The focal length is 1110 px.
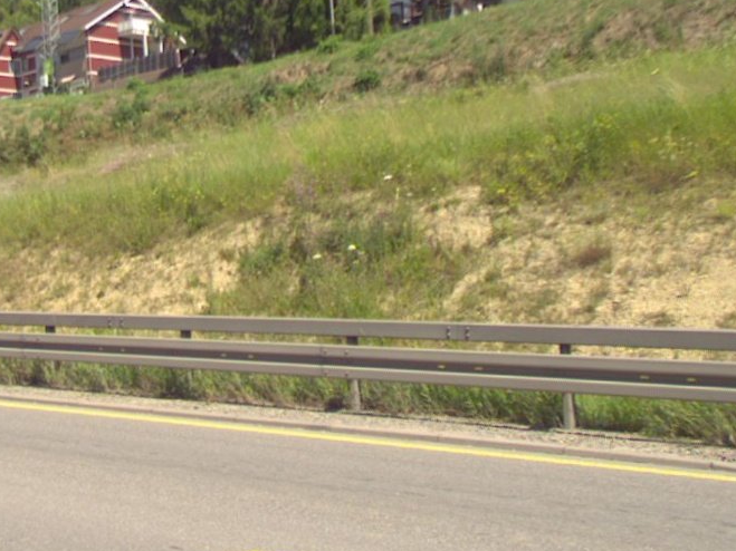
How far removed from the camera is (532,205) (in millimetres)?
16392

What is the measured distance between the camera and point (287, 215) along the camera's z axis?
60.1 feet

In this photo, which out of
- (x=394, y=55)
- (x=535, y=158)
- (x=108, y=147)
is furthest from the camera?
(x=108, y=147)

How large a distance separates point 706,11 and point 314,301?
22949mm

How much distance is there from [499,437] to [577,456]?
70cm

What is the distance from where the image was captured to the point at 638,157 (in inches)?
641

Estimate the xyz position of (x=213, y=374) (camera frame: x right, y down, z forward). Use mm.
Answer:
(-1660, 1041, 12067)

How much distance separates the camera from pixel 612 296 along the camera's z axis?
1426 cm

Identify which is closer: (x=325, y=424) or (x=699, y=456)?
(x=699, y=456)

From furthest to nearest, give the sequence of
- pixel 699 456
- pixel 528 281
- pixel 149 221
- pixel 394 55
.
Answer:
pixel 394 55
pixel 149 221
pixel 528 281
pixel 699 456

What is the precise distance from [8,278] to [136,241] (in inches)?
103

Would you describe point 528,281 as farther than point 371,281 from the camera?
No

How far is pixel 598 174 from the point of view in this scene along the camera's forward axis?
650 inches

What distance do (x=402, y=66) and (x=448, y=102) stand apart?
4806mm

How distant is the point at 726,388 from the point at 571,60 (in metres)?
28.0

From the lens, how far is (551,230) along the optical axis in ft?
51.8

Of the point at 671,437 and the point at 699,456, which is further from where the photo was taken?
the point at 671,437

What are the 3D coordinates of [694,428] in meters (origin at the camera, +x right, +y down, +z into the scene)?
(2.46, 1.16, 9.64)

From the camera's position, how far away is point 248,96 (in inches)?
1669

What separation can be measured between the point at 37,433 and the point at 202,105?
37608 millimetres

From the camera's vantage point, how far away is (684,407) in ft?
31.6

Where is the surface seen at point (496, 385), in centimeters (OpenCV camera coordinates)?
(102, 90, 995)

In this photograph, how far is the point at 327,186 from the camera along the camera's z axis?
18.2 metres
